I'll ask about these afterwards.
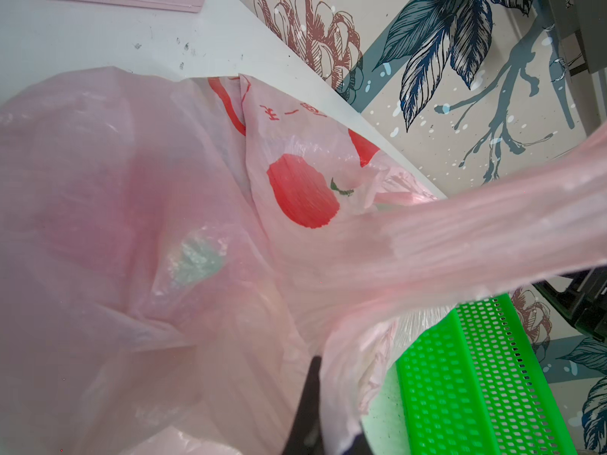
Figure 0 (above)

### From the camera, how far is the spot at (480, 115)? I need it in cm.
62.7

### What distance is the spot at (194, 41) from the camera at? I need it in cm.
32.2

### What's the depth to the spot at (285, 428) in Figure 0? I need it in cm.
14.1

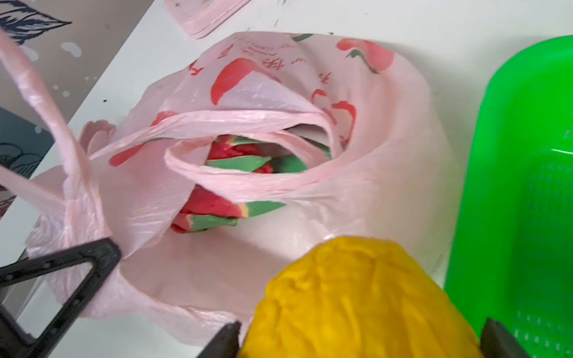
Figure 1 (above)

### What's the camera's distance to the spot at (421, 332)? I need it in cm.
7.4

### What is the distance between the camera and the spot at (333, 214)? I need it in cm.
16.3

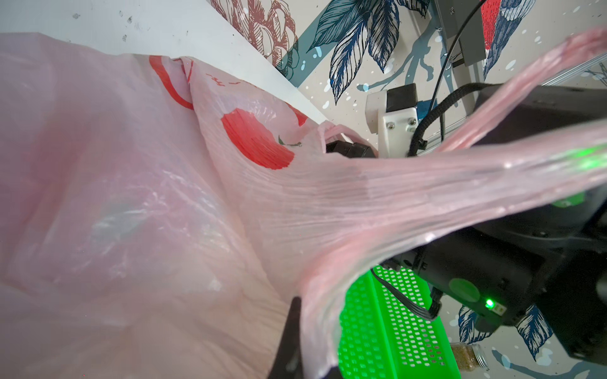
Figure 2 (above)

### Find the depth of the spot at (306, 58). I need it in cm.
58.2

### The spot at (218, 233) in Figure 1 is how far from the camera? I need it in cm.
36.0

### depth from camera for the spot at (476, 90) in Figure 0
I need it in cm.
57.9

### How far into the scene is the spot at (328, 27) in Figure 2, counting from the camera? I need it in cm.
53.3

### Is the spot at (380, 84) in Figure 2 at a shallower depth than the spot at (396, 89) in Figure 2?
no

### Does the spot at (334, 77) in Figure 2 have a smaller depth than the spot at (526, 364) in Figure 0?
no

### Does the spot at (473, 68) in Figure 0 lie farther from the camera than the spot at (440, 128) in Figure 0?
no

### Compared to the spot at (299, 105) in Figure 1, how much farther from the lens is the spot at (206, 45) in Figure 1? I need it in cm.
27.4

